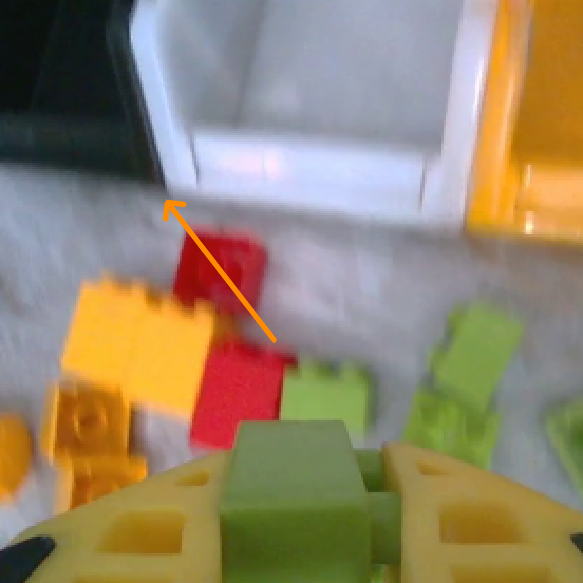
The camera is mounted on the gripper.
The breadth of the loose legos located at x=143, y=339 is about 4.4 centimetres.
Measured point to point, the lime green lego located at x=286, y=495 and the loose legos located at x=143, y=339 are 16.2 centimetres apart.
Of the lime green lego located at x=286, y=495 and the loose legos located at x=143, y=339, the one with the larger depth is the loose legos.
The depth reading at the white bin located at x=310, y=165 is 20.4 centimetres.
